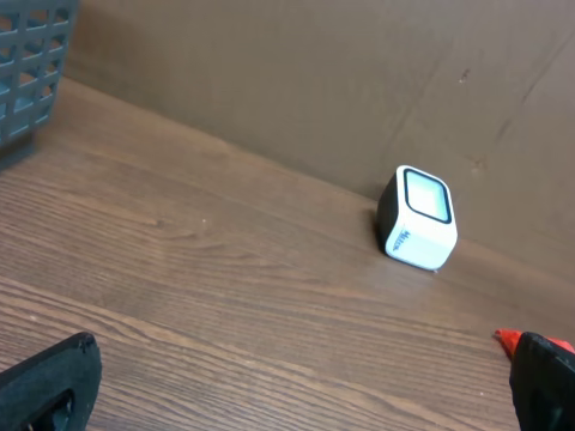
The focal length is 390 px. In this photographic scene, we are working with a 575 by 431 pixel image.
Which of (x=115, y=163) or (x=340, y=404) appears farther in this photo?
(x=115, y=163)

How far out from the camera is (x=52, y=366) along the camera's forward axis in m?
0.080

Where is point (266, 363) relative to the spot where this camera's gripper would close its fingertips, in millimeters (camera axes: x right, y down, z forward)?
(-18, 78, 200)

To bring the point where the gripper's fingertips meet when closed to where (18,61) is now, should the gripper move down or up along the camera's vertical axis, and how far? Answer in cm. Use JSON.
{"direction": "up", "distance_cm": 14.8}

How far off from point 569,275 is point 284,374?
0.650 m

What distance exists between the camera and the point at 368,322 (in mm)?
379

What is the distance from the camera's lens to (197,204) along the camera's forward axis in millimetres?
435

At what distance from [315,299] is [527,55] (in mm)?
456

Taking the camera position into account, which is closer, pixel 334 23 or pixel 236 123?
pixel 334 23

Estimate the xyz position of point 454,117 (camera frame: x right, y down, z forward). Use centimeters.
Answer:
(25.1, -14.6, 57.4)

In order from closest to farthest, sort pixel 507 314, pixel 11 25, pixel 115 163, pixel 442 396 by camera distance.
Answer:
1. pixel 11 25
2. pixel 442 396
3. pixel 115 163
4. pixel 507 314

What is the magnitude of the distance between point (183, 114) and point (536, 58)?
20.29 inches

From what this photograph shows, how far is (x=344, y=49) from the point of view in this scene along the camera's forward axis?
0.543 meters

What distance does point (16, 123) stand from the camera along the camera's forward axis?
1.075 feet

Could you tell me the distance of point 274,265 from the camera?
0.399 m

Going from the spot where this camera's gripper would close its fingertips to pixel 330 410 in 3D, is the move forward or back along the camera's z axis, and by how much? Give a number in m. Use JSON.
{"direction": "forward", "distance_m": 0.186}

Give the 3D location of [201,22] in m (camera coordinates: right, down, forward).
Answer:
(-0.118, -0.268, 0.542)

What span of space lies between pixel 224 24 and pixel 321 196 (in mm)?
277

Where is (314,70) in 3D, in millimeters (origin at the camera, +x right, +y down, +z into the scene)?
(39, -209, 559)

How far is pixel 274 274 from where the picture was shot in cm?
38.6

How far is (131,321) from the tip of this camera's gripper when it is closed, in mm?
221

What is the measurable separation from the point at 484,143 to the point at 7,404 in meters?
0.644

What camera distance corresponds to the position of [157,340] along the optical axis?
0.903 feet

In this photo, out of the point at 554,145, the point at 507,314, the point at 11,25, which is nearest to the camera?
the point at 11,25

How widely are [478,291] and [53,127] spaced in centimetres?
57.3

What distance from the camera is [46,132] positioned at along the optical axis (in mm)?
434

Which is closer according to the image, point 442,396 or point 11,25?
point 11,25
